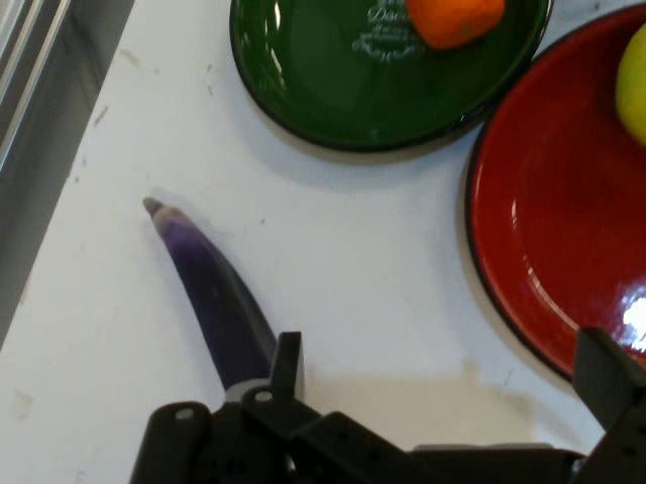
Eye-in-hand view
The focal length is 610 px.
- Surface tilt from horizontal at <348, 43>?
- 1 deg
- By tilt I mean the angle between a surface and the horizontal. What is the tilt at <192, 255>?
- 5 deg
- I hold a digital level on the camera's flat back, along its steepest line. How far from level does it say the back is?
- 20 deg
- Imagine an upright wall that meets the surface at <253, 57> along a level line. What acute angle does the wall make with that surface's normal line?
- 55 deg
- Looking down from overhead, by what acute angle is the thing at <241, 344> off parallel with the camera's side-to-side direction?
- 60 deg
